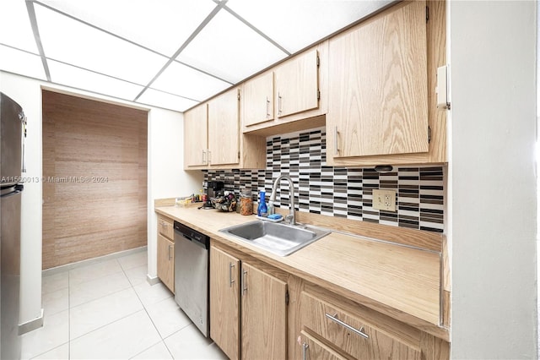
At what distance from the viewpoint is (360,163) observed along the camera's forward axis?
99 centimetres

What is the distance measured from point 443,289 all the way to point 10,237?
6.31ft

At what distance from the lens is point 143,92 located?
182 centimetres

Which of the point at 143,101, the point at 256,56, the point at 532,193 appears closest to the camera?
the point at 532,193

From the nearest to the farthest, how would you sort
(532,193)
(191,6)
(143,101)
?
(532,193) → (191,6) → (143,101)

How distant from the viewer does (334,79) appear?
106 cm

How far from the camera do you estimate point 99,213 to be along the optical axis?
2.60 meters

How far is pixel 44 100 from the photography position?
2162 millimetres

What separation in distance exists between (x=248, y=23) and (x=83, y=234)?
3140mm

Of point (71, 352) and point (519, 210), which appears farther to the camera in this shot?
point (71, 352)

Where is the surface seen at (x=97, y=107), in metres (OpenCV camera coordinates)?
(-2.27, -0.95, 2.52)

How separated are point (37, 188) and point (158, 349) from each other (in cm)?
155

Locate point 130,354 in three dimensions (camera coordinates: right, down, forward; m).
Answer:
(-0.94, 1.17, 1.29)

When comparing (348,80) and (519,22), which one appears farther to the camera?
(348,80)

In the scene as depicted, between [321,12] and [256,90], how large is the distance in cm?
68

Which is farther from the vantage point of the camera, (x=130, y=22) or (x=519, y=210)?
(x=130, y=22)

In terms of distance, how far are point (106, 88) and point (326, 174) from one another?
207cm

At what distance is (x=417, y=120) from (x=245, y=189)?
159 cm

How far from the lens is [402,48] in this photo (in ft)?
2.77

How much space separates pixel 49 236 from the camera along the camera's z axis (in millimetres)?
2262

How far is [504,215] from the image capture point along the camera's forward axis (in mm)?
379

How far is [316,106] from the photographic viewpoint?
114 cm

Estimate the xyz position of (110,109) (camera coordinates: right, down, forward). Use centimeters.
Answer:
(-216, -96, 261)
